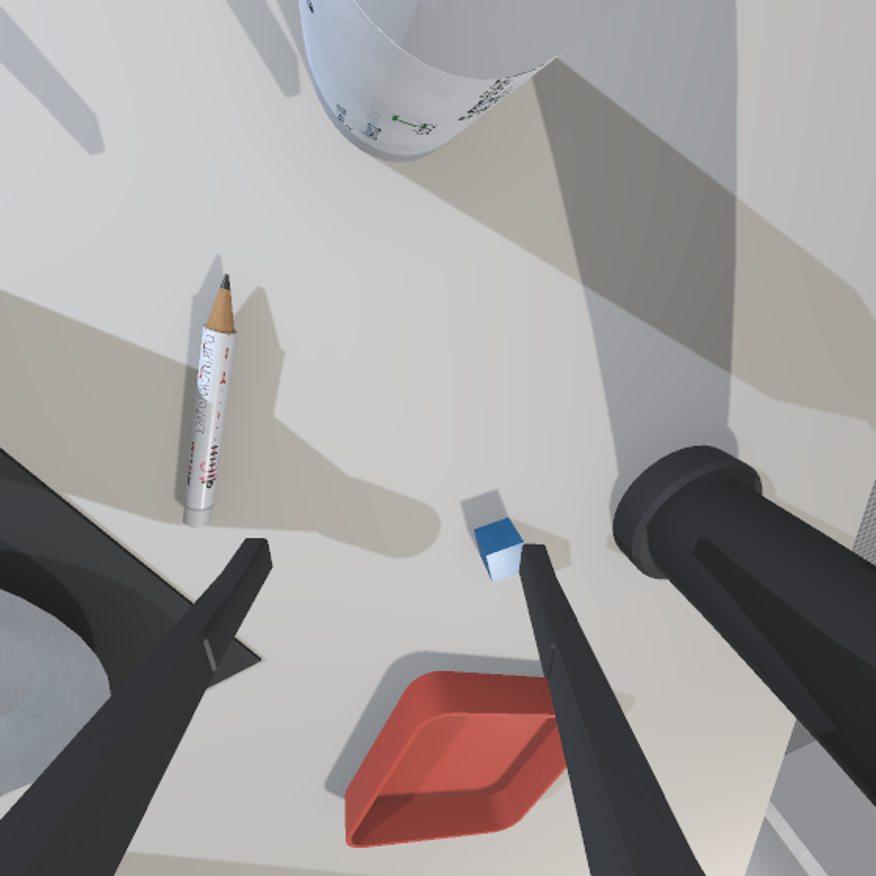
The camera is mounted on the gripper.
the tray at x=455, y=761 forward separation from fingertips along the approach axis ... 4.7 inches
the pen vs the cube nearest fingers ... the pen
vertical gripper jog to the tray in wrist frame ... down 12.6 inches
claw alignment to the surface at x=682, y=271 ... right 4.9 inches, up 2.3 inches
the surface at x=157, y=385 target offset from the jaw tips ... left 4.0 inches, up 0.8 inches, forward 2.9 inches
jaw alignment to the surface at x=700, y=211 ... right 4.9 inches, up 3.3 inches
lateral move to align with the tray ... right 0.9 inches
